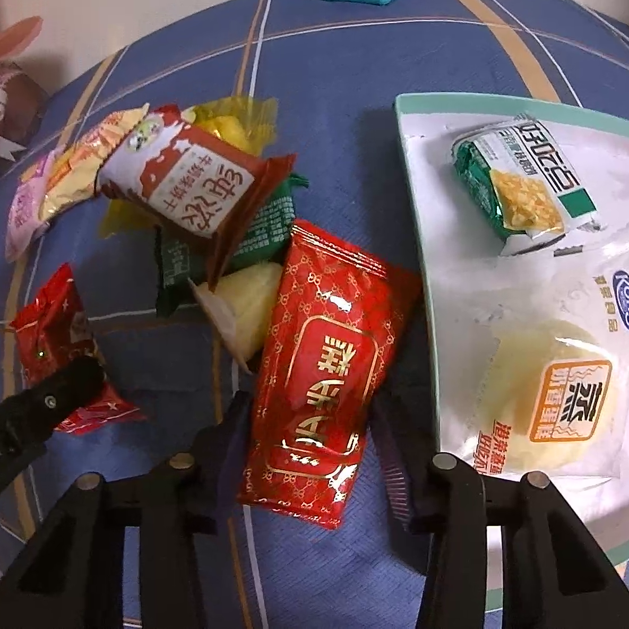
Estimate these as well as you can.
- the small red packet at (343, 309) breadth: 0.04 m
